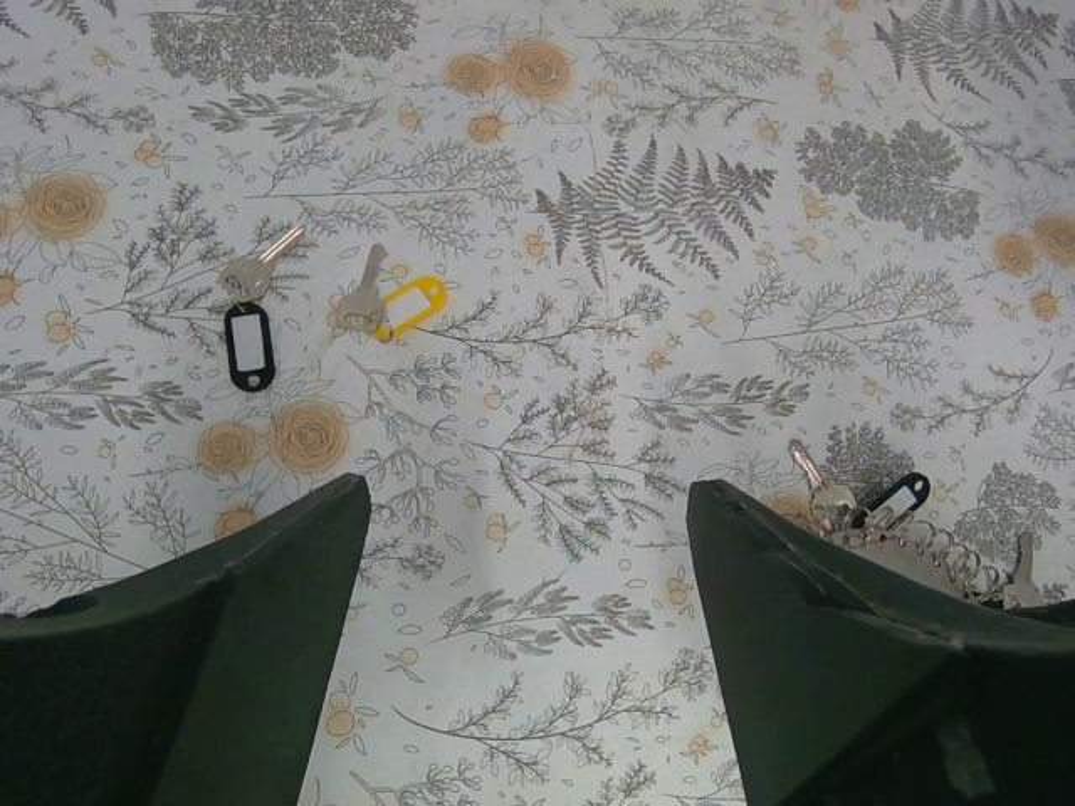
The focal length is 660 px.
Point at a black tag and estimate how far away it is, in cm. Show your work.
Position in the image: (252, 368)
Endpoints: (243, 303), (254, 389)
Size in pixels = sqrt((254 - 243)^2 + (389 - 303)^2) = 87 px
Physical size ≈ 4.7 cm
Depth = focal length * physical size / size in pixels = 660 * 4.7 / 87 = 35.7 cm
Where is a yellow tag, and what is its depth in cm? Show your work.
Position in the image: (420, 301)
Endpoints: (385, 320), (446, 285)
Size in pixels = sqrt((446 - 385)^2 + (320 - 285)^2) = 70 px
Physical size ≈ 3.9 cm
Depth = focal length * physical size / size in pixels = 660 * 3.9 / 70 = 36.8 cm
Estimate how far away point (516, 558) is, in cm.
33.2
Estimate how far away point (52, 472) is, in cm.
30.9
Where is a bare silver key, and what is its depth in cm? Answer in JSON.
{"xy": [833, 499], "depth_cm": 36.3}
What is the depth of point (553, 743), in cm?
31.4
